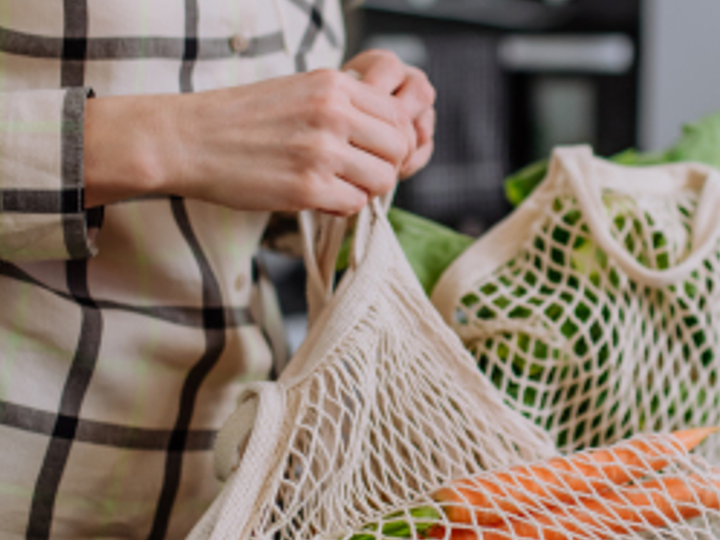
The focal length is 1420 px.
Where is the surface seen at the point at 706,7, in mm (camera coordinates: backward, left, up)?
(-2748, -684, 519)

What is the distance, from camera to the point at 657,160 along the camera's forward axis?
0.90 metres

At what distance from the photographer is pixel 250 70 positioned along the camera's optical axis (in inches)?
33.1

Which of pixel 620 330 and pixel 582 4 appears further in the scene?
pixel 582 4

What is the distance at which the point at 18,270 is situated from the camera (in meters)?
0.77

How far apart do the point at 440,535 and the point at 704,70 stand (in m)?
2.26

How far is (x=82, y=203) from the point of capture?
68 centimetres

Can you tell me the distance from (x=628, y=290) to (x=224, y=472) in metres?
0.25

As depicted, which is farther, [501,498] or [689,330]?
[689,330]

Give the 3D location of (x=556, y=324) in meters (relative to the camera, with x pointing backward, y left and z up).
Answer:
(-0.77, -0.11, -0.03)

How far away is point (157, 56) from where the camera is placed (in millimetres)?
784

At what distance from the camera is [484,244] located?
80cm

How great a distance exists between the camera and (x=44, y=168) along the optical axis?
2.20 feet

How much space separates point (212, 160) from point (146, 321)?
0.17 meters

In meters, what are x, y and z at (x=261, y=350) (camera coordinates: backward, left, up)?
(-0.87, 0.06, -0.05)

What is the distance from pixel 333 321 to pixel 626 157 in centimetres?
30

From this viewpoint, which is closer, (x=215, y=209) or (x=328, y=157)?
(x=328, y=157)

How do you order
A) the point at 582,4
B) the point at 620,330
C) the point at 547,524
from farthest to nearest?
the point at 582,4 → the point at 620,330 → the point at 547,524

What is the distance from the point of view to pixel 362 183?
686 millimetres

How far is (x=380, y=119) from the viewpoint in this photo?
0.69 meters

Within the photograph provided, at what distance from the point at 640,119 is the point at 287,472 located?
2303 mm

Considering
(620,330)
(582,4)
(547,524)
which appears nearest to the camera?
(547,524)

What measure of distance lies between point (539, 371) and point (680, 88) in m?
2.10
